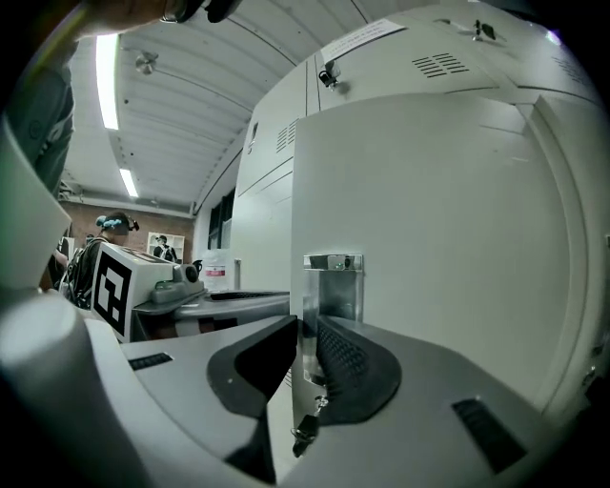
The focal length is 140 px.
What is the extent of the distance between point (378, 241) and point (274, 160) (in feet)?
0.865

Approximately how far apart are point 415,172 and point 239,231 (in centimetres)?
36.0

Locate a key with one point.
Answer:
(304, 433)

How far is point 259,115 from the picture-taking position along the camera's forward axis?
37.0 centimetres

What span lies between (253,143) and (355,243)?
437mm

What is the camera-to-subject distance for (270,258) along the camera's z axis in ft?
0.803

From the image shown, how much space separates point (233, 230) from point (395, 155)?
0.389m

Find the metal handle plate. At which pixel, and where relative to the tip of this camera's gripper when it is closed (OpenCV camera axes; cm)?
(331,286), offset (2.7, -2.1, 0.1)

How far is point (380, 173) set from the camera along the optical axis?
0.102 meters

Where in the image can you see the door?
[429, 237]

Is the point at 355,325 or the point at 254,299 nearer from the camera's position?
the point at 355,325

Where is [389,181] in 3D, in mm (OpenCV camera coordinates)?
(67, -50, 99)

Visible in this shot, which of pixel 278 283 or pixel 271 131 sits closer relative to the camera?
pixel 278 283

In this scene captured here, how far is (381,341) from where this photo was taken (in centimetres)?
6.1

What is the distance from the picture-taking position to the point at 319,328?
9.3cm

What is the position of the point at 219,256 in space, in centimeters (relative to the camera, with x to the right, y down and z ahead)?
(-85.1, 12.0, 130.4)

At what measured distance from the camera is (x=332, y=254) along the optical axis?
11.1 centimetres

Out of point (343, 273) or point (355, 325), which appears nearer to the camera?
point (355, 325)

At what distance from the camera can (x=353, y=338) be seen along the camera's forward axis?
0.067 metres

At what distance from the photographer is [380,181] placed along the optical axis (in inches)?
4.00
